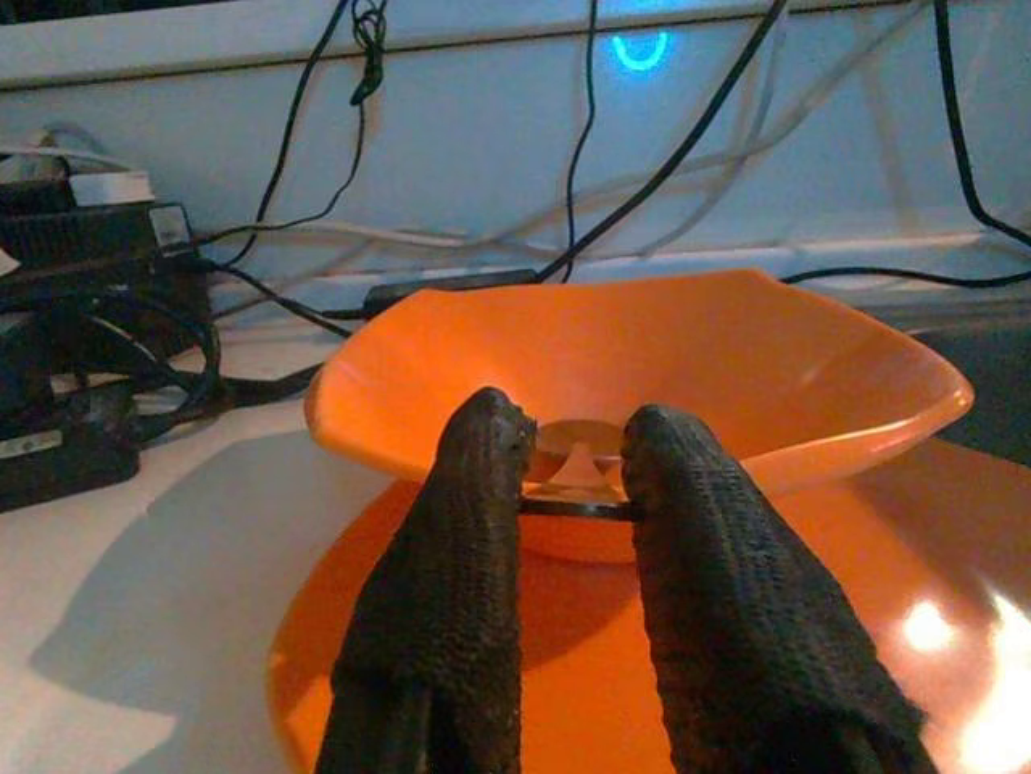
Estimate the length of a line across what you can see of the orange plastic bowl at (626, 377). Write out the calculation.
Actual span ≈ 18.9 cm
Edges: (326, 365), (971, 391)
Span in the image = sqrt((971 - 326)^2 + (391 - 365)^2) = 646 px
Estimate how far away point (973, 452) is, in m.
0.230
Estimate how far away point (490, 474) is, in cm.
7.9
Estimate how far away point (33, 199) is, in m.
0.438
